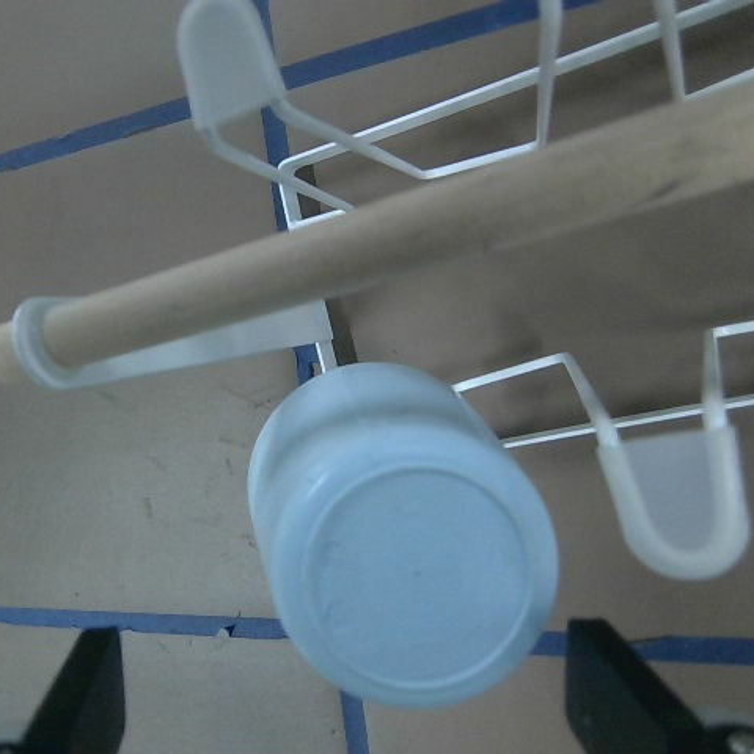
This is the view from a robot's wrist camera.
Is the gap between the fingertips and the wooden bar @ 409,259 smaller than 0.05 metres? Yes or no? no
